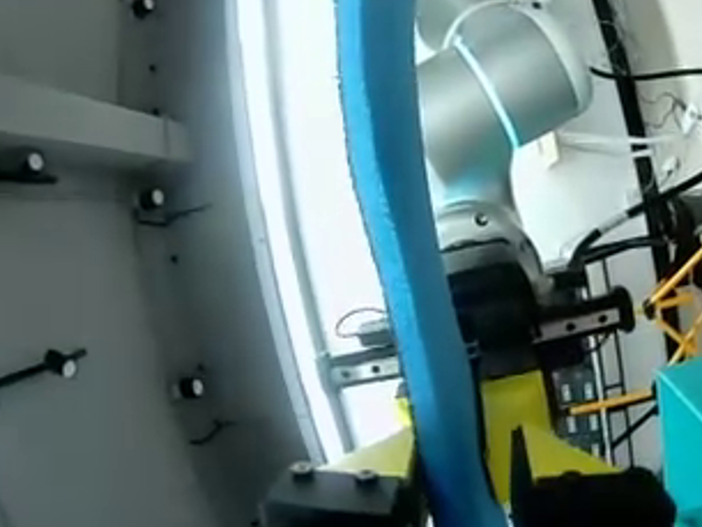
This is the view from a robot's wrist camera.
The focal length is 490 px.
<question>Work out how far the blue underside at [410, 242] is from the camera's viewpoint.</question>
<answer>9.1 cm</answer>
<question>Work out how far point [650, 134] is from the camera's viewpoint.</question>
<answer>257.4 cm</answer>
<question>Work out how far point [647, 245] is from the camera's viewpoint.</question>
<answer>252.7 cm</answer>
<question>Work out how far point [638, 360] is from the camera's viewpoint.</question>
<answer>278.0 cm</answer>
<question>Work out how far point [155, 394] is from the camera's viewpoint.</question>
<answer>287.0 cm</answer>
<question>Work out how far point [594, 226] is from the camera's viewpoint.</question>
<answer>278.9 cm</answer>
